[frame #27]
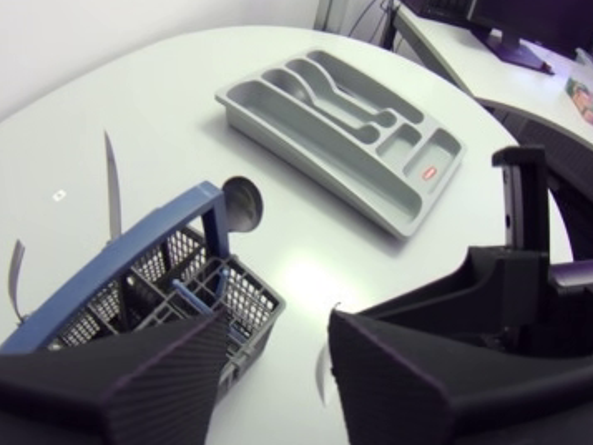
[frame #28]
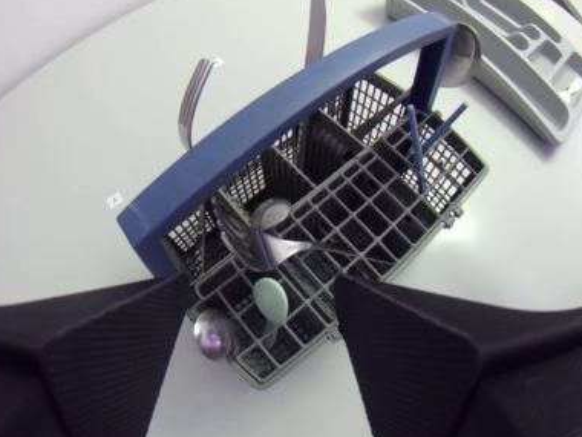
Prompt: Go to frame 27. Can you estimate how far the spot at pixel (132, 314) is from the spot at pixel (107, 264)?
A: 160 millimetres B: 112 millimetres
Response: A

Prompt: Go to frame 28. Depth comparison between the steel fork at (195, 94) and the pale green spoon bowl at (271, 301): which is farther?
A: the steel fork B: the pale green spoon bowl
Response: A

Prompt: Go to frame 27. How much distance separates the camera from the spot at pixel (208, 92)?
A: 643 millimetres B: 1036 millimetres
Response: A

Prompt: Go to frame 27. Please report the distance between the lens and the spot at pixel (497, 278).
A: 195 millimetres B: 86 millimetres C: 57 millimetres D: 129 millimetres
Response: D

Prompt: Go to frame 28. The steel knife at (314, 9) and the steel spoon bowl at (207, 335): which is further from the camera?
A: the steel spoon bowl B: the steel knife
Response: B

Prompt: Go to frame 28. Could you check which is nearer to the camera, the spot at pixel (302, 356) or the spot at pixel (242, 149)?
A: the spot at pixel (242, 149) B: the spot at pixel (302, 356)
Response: A

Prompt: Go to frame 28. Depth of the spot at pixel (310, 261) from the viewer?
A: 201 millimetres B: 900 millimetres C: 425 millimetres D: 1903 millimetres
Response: A

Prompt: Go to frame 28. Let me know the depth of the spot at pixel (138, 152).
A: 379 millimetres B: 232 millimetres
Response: A

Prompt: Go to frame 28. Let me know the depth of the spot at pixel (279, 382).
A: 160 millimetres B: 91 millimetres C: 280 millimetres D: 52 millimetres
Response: C

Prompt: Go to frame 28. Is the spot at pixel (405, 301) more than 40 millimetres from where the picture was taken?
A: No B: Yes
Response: B

